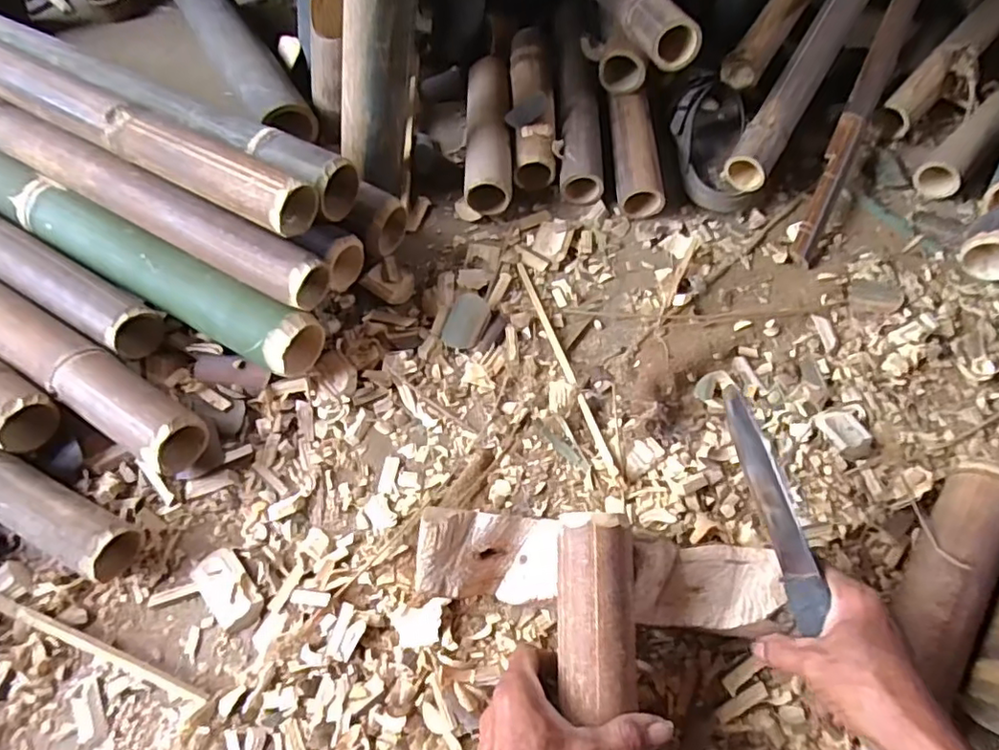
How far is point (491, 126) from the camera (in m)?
0.739
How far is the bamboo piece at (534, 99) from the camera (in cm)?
78.2
